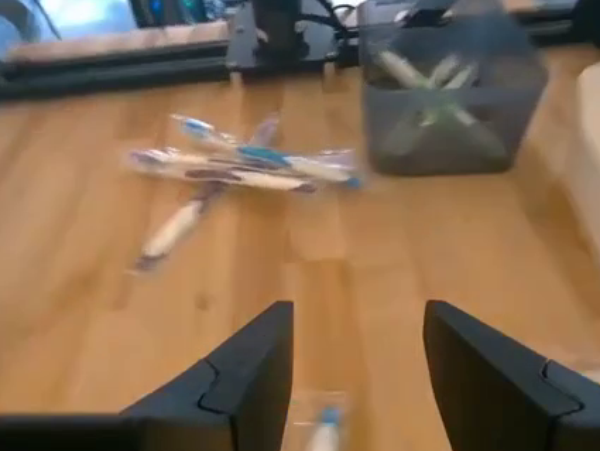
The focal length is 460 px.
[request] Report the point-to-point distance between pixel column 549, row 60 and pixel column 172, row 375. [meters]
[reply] 0.507
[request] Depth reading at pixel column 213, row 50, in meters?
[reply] 0.573
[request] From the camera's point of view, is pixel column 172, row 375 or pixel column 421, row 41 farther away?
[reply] pixel column 421, row 41
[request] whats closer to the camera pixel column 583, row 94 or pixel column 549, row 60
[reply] pixel column 583, row 94
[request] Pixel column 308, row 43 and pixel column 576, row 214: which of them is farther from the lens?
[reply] pixel column 308, row 43
